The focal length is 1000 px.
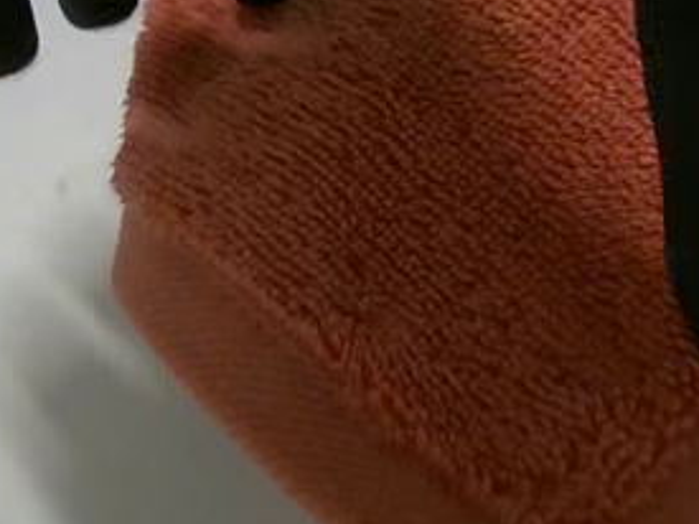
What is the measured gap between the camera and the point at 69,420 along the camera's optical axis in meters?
0.176

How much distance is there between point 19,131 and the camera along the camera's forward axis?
286mm

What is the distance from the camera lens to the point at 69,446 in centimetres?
17.1

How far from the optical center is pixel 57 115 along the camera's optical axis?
0.922ft

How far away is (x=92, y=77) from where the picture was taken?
11.39 inches

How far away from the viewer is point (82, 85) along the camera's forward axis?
0.946ft

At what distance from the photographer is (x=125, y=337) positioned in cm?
18.8

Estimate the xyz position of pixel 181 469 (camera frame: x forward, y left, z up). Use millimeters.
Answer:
(155, 27, -33)

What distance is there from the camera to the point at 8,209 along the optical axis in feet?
0.826

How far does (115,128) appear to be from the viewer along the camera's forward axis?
0.847 feet
